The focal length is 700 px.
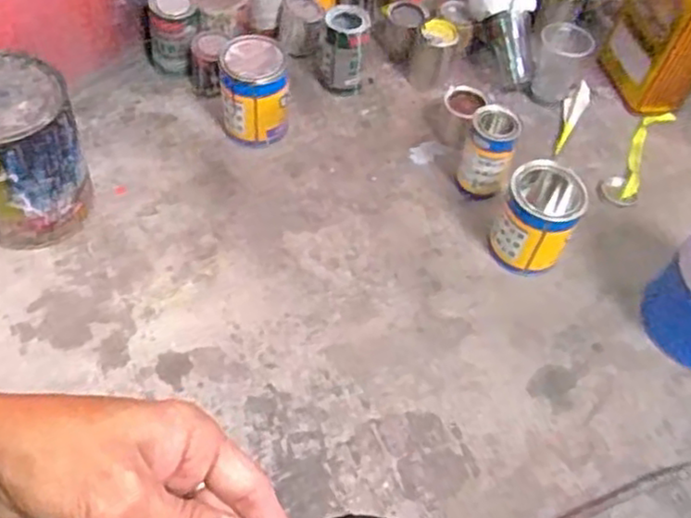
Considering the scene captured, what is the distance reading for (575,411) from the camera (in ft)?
2.846

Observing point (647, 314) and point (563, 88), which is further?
point (563, 88)

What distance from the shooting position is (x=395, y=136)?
1.131m

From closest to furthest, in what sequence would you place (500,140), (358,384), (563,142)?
1. (358,384)
2. (500,140)
3. (563,142)

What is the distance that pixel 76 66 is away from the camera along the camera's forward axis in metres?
1.062

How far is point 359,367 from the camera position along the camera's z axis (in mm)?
881

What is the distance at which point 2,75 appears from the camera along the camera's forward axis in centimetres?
84.7

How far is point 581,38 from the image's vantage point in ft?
3.748

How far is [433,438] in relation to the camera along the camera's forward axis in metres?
0.839

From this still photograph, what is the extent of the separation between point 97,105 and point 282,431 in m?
0.613

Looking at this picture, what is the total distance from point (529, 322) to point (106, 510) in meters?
0.745

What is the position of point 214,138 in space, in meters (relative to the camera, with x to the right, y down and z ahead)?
(-0.205, -0.189, 1.087)

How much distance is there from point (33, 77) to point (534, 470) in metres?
0.772

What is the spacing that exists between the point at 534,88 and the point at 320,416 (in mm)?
698

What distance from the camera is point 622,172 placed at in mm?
1104

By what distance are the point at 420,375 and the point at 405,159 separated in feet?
1.237

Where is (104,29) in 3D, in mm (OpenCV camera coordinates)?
(-368, -351, 1063)

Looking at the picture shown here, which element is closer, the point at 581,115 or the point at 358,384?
the point at 358,384

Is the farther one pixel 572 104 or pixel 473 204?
pixel 572 104

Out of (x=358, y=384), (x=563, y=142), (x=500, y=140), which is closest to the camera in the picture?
(x=358, y=384)

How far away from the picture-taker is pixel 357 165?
1.093 meters

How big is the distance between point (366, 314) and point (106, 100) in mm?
553

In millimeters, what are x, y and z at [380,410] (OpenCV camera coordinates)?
(42, 185, 851)
